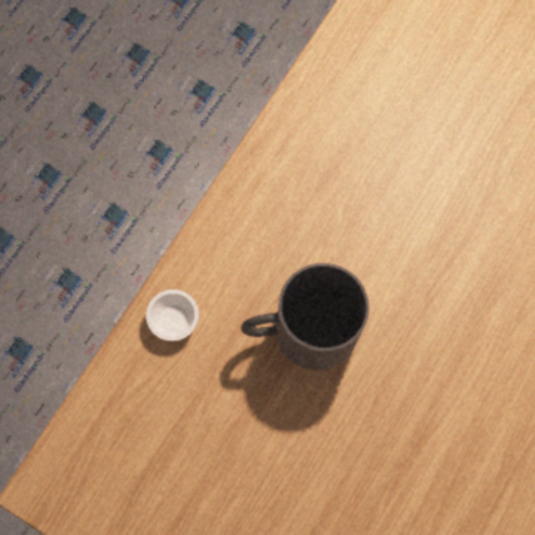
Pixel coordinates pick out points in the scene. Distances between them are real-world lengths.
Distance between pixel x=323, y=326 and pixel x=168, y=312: 16.1 cm
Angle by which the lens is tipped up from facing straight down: 17 deg
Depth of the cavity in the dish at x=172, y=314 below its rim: 1.9 cm
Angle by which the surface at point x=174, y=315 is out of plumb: 90 deg
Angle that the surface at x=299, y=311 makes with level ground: 0 deg
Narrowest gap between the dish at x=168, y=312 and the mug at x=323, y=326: 5.1 cm
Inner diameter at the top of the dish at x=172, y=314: 4.6 cm
